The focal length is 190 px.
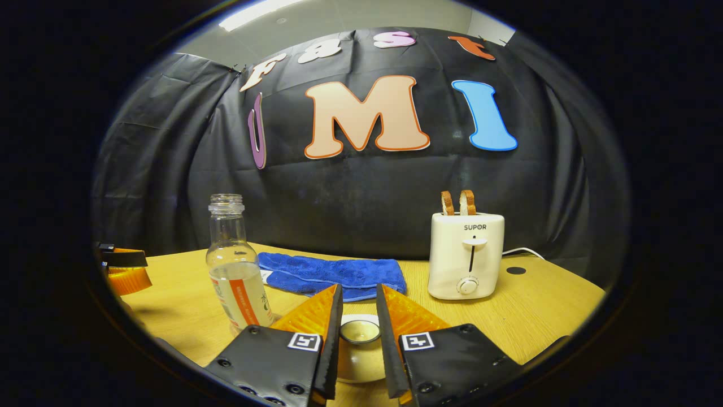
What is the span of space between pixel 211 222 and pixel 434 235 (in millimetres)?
315

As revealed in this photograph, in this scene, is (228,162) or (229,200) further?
(228,162)

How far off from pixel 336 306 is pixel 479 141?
0.539 m

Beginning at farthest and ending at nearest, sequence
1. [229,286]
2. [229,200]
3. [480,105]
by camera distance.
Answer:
[480,105] > [229,200] > [229,286]

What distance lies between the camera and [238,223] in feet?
0.505

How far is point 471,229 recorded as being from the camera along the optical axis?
0.757 ft

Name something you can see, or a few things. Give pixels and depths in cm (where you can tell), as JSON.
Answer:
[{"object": "water bottle", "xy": [236, 277]}, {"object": "toaster", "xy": [466, 257], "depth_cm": 23.4}, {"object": "lid", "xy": [359, 332], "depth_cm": 9.1}]

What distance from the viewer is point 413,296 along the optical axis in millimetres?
291

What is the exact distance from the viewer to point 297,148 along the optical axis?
53.4 cm

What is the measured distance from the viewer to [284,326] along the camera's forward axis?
0.073m

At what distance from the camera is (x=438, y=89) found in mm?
411

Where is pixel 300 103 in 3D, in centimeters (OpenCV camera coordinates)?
(-22.0, -42.3, 51.4)

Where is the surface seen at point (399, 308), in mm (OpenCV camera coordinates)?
(24, 74, 98)

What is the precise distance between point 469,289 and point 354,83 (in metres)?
0.692

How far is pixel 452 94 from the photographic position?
403mm

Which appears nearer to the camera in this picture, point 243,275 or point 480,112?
point 243,275

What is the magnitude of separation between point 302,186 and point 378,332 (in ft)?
1.752

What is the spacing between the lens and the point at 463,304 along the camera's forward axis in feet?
0.762
